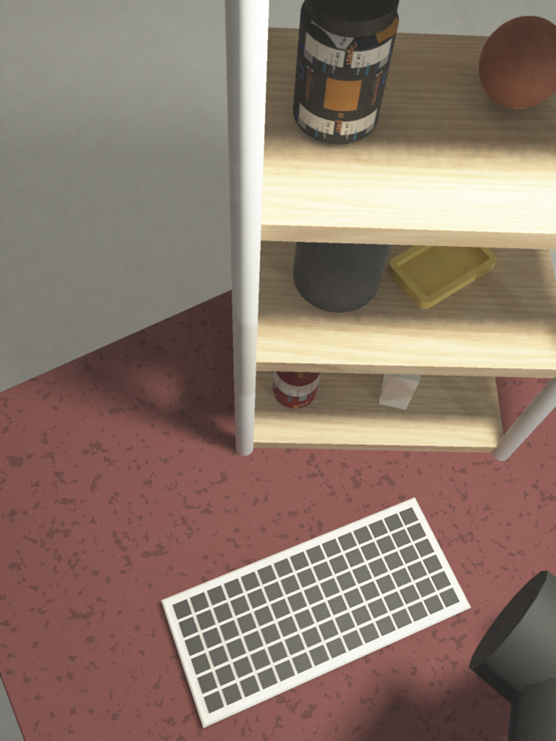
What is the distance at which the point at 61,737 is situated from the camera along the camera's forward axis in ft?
2.338

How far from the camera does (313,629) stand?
2.470ft

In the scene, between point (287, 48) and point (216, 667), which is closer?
point (287, 48)

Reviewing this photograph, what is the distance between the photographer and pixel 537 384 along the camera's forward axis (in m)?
0.915

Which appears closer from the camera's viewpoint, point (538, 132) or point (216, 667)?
point (538, 132)

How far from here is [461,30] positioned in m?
2.319

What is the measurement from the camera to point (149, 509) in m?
0.821

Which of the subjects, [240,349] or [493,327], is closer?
[240,349]

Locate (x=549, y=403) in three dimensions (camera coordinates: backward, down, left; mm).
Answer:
(-722, 33, -269)

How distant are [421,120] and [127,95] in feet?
5.859

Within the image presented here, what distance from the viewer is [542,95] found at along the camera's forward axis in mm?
520

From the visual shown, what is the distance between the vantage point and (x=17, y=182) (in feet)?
6.431

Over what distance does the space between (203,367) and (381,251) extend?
1.137ft

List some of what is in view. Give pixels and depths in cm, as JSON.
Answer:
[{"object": "keyboard", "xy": [310, 609], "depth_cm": 76.5}, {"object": "ball", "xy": [520, 62], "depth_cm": 50.3}]

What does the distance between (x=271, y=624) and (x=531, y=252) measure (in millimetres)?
464

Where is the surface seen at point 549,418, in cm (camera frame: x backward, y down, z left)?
(-89.4, 5.9, -33.2)

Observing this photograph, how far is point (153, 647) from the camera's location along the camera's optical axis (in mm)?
754

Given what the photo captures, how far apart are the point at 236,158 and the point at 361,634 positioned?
0.529 metres
